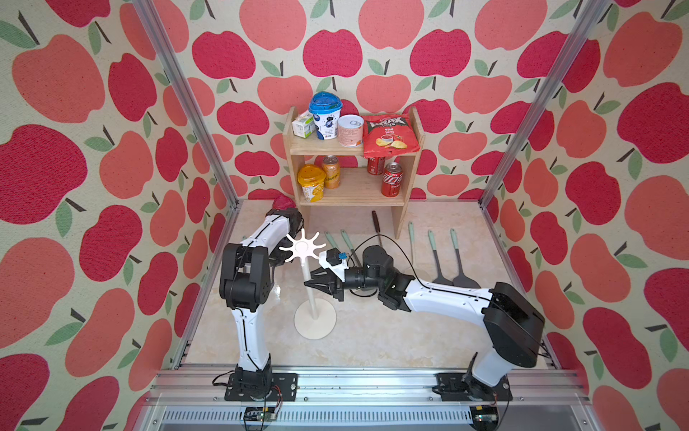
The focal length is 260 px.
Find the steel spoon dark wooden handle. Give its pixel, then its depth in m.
(374, 215), 1.167 m
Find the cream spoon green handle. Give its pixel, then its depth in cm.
(411, 231), 111.3 cm
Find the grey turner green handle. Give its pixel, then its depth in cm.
(440, 279), 97.2 cm
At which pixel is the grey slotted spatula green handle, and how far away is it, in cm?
(462, 281), 96.8 cm
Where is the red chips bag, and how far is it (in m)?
(383, 136), 0.760 m
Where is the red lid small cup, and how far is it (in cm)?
(281, 203), 108.8 cm
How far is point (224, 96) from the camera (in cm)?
90.3
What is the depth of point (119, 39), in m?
0.642
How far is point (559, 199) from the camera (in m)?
0.837
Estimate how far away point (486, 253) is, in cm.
104.9
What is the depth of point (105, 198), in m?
0.596
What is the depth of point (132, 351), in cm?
68.4
